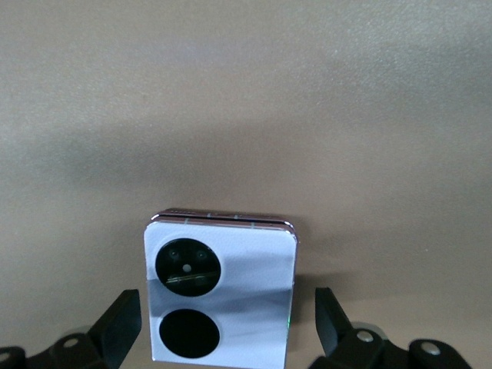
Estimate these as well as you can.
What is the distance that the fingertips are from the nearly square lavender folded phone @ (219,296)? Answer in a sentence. From the end effector fingertips to the nearly square lavender folded phone @ (219,296) it is 0.8 inches.
